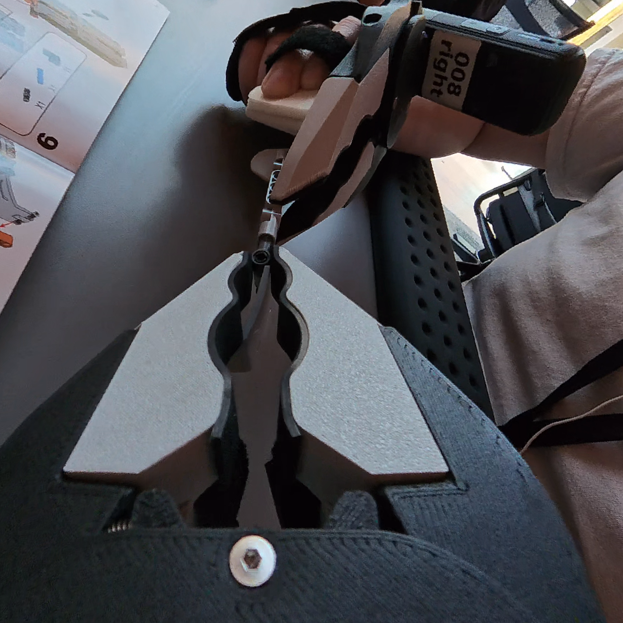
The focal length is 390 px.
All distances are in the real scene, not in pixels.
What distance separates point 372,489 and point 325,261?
209mm

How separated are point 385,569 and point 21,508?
0.175 ft

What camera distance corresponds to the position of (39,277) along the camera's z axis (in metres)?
0.130

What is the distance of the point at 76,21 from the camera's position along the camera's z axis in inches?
7.30

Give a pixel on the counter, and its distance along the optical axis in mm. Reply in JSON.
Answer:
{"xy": [151, 225], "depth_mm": 175}

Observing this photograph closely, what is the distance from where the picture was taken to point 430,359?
27.5 centimetres

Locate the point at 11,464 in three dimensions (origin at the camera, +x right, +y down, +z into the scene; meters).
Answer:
(-0.050, 0.025, 0.062)

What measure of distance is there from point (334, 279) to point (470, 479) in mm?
203

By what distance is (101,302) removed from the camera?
144 mm

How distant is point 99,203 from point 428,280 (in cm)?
24.4

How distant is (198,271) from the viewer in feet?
0.606

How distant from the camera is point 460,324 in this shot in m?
0.325

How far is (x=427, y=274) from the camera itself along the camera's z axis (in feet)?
1.059

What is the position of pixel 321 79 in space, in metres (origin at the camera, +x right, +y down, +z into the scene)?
(0.004, -0.113, 0.185)

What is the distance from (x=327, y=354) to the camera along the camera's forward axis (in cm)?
8.9
